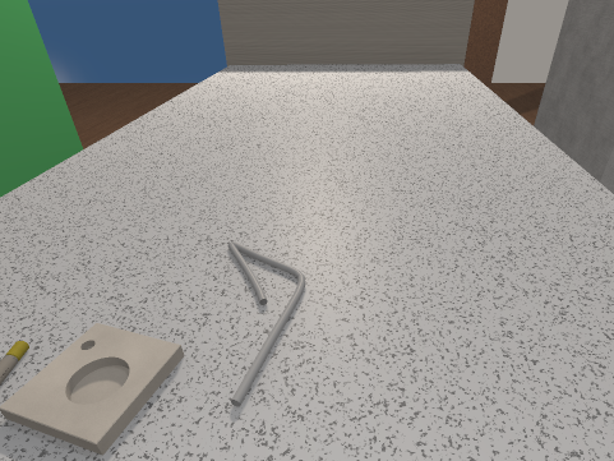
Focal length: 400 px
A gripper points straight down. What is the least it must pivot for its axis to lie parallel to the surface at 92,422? 90 deg
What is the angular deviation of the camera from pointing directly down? 60 deg
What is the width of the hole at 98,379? 0.04 m
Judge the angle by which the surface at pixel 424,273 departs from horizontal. 0 deg
